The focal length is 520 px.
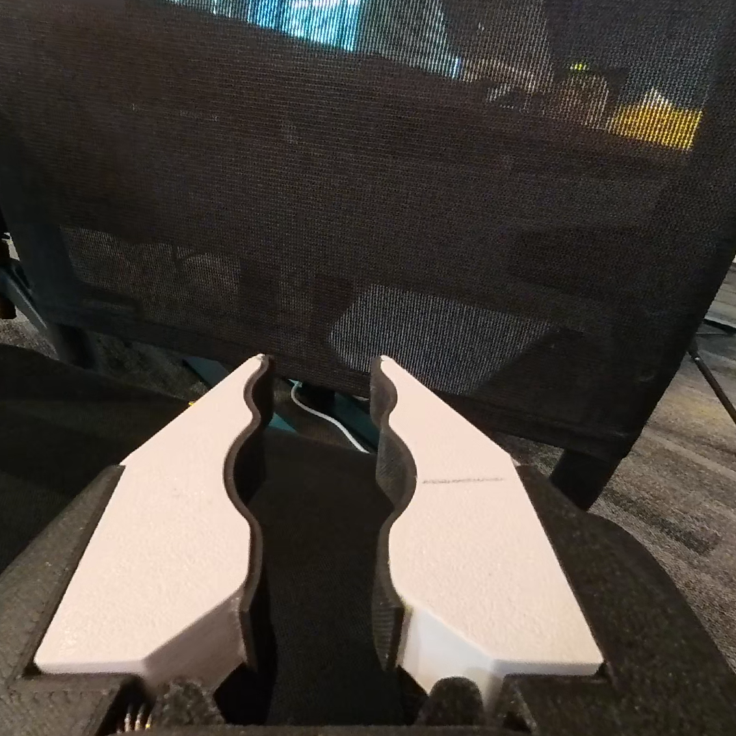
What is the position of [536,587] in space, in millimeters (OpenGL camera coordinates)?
(23, -31, -72)

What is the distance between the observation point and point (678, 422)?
159.6 centimetres

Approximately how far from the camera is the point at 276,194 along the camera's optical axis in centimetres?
32.4

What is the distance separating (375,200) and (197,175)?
0.115 metres

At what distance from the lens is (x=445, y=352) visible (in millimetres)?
344

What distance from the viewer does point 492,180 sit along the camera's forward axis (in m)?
0.291

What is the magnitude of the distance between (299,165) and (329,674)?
266mm

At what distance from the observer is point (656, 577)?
248 mm

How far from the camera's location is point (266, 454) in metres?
0.318

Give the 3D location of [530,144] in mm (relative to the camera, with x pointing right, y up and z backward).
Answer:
(80, 110, -281)

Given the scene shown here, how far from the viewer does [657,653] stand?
65 millimetres

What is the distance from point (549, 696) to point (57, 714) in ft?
0.182

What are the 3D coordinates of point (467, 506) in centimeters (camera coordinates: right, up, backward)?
(1.6, -2.3, -8.6)

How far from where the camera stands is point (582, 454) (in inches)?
14.62

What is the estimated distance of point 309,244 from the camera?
13.14 inches
